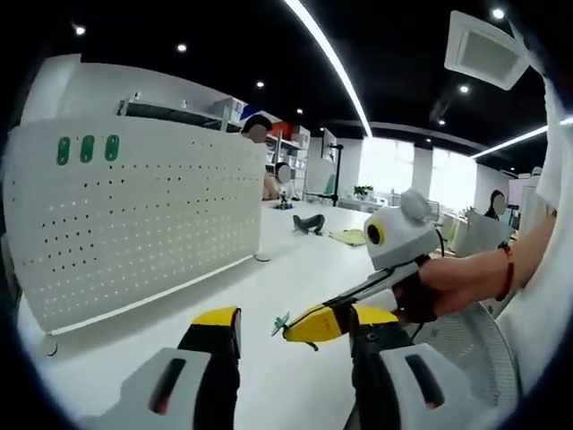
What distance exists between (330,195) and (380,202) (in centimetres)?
184.9

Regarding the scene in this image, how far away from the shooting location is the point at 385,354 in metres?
0.060

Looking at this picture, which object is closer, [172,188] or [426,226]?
[426,226]

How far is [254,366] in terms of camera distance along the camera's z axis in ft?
0.724

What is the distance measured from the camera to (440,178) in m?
4.239

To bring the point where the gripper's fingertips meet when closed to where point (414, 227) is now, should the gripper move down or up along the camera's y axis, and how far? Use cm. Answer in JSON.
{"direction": "up", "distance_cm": 4.3}

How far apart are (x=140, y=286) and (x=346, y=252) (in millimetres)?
712

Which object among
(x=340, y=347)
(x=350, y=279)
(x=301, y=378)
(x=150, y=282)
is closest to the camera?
(x=301, y=378)

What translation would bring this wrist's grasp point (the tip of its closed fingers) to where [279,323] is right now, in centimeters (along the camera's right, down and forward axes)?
(-0.8, 4.3, 2.7)

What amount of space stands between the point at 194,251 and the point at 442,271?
468mm

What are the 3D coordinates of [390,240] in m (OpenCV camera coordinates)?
(0.097, 0.020, 0.165)

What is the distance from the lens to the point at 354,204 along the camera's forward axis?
10.886 ft

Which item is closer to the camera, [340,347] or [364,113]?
[340,347]

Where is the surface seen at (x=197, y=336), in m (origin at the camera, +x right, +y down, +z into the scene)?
(-0.041, 0.052, 0.064)

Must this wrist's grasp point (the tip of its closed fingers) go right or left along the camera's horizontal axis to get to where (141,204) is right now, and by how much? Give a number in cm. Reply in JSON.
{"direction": "left", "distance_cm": 27.6}

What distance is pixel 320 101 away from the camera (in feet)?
12.745

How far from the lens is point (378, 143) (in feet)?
16.678

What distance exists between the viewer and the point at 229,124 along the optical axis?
8.594ft

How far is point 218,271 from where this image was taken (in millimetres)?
490

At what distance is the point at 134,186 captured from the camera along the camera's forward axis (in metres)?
0.252

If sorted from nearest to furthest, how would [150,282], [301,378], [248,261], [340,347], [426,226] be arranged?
[426,226] → [301,378] → [340,347] → [150,282] → [248,261]

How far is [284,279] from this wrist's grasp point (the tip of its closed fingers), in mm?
397

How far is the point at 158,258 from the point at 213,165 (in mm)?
246

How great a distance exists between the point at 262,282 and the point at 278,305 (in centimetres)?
10.4

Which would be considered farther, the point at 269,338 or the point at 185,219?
the point at 185,219

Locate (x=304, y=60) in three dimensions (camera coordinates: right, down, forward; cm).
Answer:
(22.5, -260.9, 229.1)

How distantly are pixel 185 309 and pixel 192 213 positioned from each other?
21.1cm
